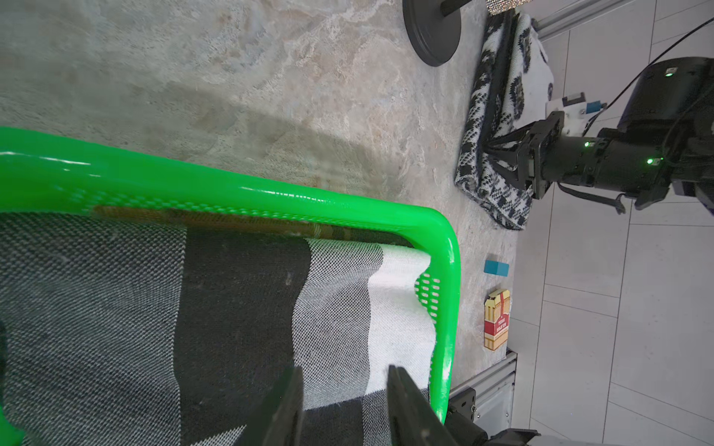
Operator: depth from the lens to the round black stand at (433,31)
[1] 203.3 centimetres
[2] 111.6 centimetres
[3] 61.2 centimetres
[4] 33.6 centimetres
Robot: [4]
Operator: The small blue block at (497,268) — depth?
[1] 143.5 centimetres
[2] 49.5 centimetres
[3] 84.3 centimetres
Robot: [2]
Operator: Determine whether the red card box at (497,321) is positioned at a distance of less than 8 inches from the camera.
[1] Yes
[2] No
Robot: [2]
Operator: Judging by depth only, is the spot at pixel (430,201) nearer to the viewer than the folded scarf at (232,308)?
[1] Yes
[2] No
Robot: [2]
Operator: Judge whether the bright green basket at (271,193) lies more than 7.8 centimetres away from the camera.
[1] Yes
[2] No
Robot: [1]
